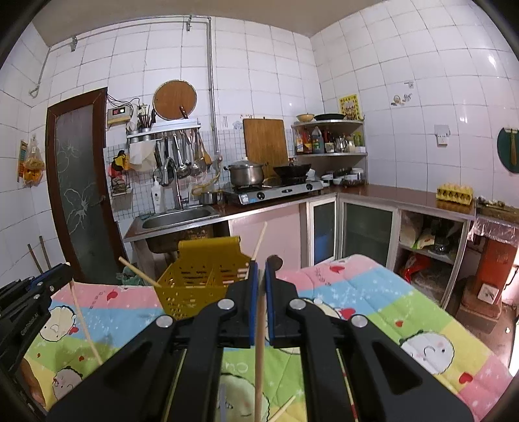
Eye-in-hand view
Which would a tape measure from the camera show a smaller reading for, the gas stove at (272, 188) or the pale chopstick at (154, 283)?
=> The pale chopstick.
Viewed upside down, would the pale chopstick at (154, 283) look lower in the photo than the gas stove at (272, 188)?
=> No.
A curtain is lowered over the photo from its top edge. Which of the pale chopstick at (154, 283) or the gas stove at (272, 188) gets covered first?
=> The gas stove.
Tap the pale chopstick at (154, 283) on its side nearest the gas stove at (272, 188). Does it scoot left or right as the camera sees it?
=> Left.
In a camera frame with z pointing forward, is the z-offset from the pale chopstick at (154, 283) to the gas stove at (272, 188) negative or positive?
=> Positive.
